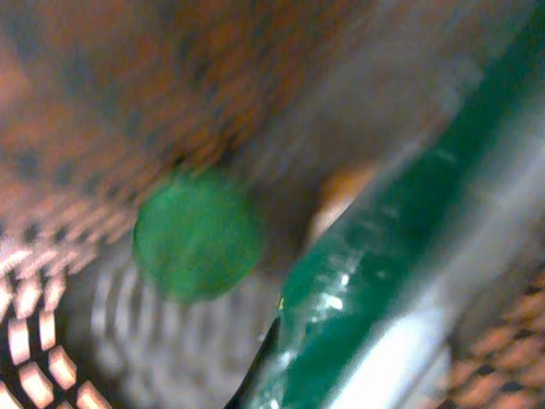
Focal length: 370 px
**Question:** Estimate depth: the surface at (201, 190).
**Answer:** 20.0 cm

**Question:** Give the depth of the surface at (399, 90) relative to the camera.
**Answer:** 29.3 cm

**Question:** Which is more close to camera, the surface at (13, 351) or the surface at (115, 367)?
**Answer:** the surface at (13, 351)

